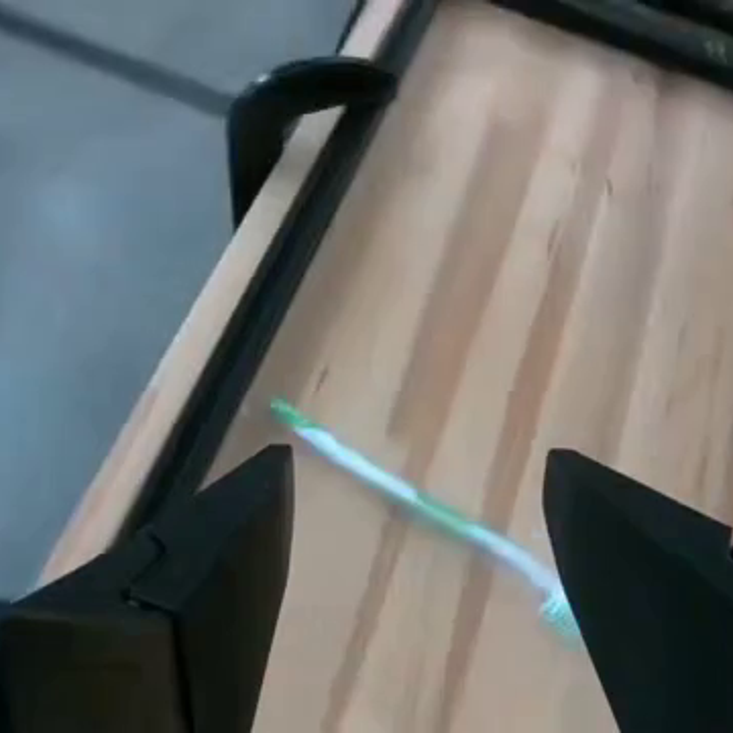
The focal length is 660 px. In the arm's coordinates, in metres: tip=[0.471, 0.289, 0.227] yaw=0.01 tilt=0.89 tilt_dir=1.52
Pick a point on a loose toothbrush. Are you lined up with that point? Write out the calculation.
Loose toothbrush: pixel (410, 499)
Where the gripper would land if it went straight down: (365, 656)
Error right in the picture ≈ 0.019 m
Error up in the picture ≈ 0.066 m
Picture right, in the arm's axes = (cos(yaw), sin(yaw)) = (cos(0.01), sin(0.01)) = (1.000, 0.010)
Picture up, in the arm's axes = (-sin(yaw), cos(yaw)) = (-0.010, 1.000)
Move = error right × picture right + error up × picture up = 0.019 × (1.000, 0.010) + 0.066 × (-0.010, 1.000) = (0.018, 0.066) m
New position = tip + move = (0.471, 0.289) + (0.018, 0.066) = (0.489, 0.355) m
Length of the move = √(0.018² + 0.066²) = 0.068 m
Lined up (within 0.02 m)? 0.068 ≥ 0.02, so no
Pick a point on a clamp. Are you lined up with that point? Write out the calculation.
Clamp: pixel (298, 102)
Where the gripper would land if it went straight down: (365, 656)
Error right in the picture ≈ -0.041 m
Error up in the picture ≈ 0.263 m
Picture right, in the arm's axes = (cos(yaw), sin(yaw)) = (cos(0.01), sin(0.01)) = (1.000, 0.010)
Picture up, in the arm's axes = (-sin(yaw), cos(yaw)) = (-0.010, 1.000)
Move = error right × picture right + error up × picture up = -0.041 × (1.000, 0.010) + 0.263 × (-0.010, 1.000) = (-0.044, 0.263) m
New position = tip + move = (0.471, 0.289) + (-0.044, 0.263) = (0.427, 0.552) m
Length of the move = √((-0.044)² + 0.263²) = 0.267 m
Lined up (within 0.02 m)? 0.267 ≥ 0.02, so no
